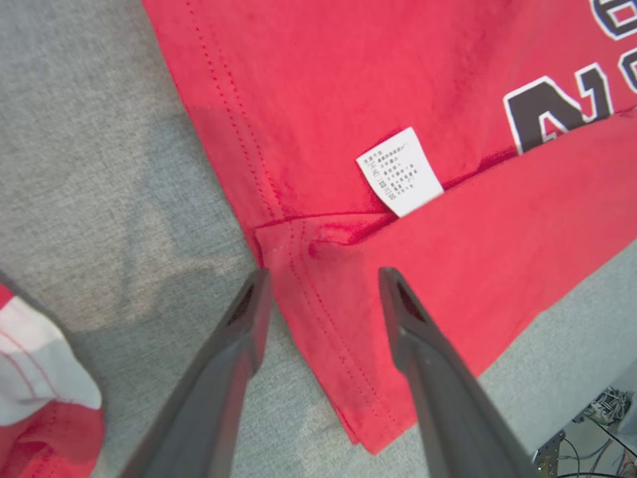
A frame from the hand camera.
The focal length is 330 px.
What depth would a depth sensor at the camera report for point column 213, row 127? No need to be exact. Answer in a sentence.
The camera sees point column 213, row 127 at a depth of 11 centimeters.
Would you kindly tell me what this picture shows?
Two dark gripper fingers are positioned over a partly folded red garment with a white tag and black-and-white lettering, lying on a grey surface.
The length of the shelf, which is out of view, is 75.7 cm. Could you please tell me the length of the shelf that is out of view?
The shelf is 75.7 cm long.
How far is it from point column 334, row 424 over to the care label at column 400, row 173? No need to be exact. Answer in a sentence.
The direct distance between point column 334, row 424 and the care label at column 400, row 173 works out to 12 centimeters.
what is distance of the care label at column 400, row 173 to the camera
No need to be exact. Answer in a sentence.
The care label at column 400, row 173 appears at a camera distance of 13 centimeters.
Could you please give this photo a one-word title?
Clothing
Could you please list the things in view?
Red garment, white tag, red and white fabric, gripper fingers, grey surface, cables
